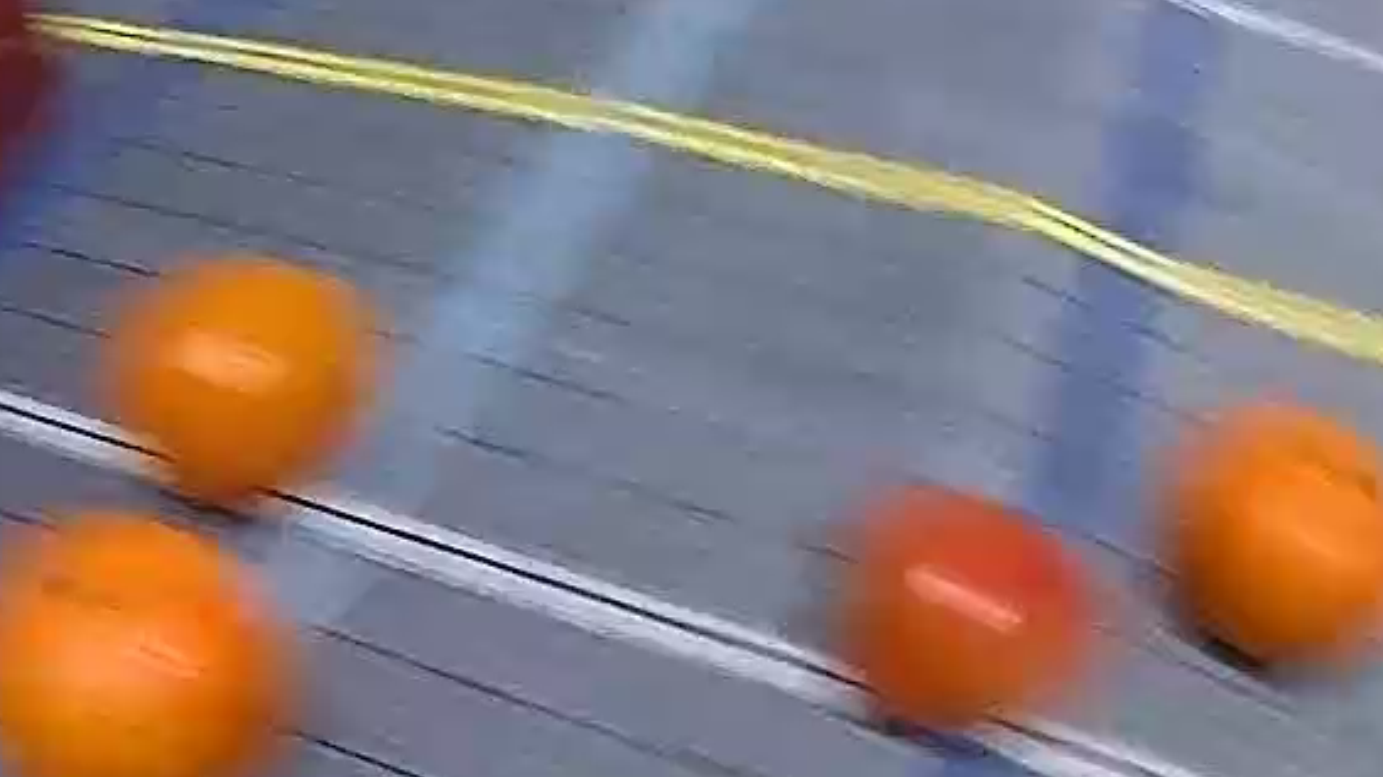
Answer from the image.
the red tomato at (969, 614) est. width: 3 cm
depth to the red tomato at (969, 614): 18 cm
